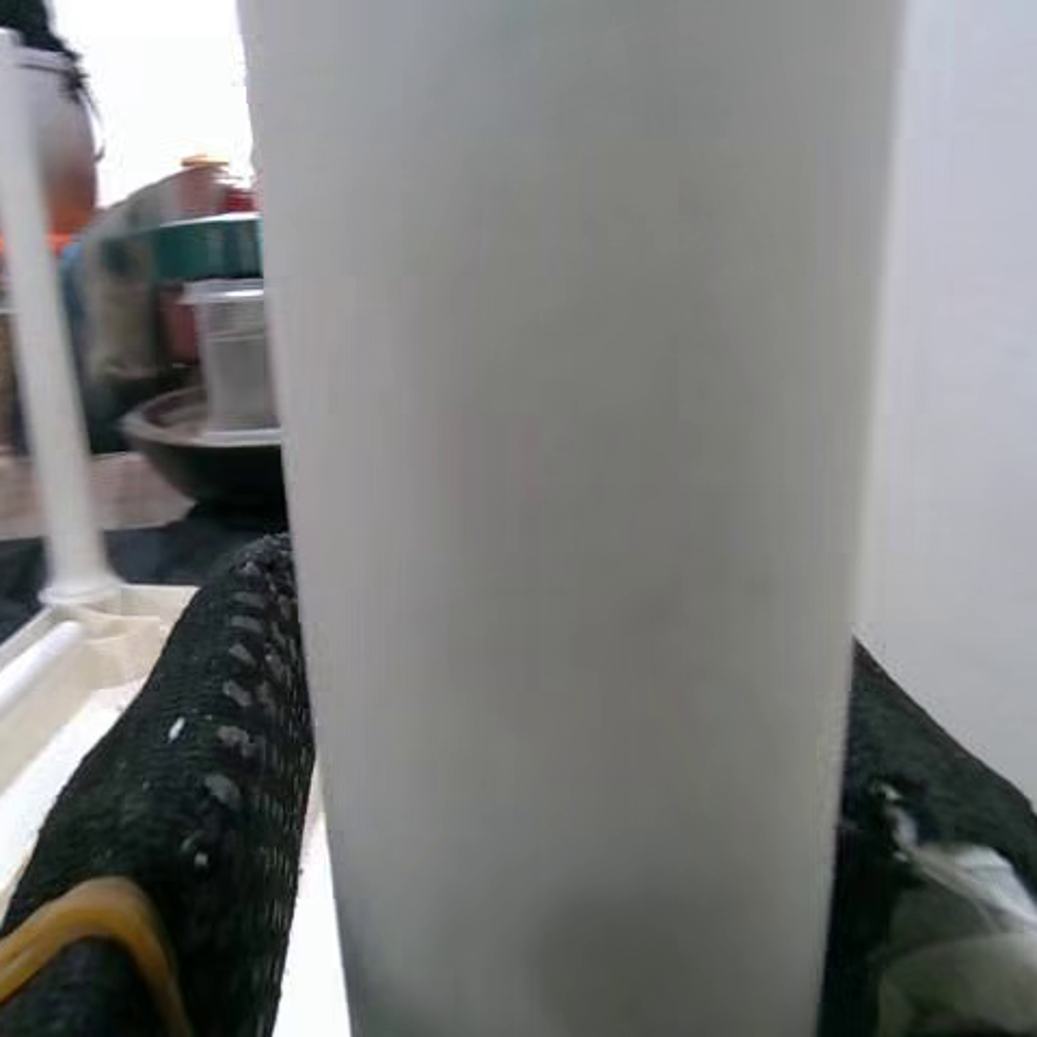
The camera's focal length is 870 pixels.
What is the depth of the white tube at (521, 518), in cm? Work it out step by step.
True size ≈ 3.8 cm
Endpoints: (292, 518), (860, 518)
Size in the image = 860 - 292 = 568 px
Depth = focal length · true size / size in the image = 870 · 3.8 / 568 = 5.8 cm
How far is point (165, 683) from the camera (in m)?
0.07
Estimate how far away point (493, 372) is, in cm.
5.3
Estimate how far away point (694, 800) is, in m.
0.05
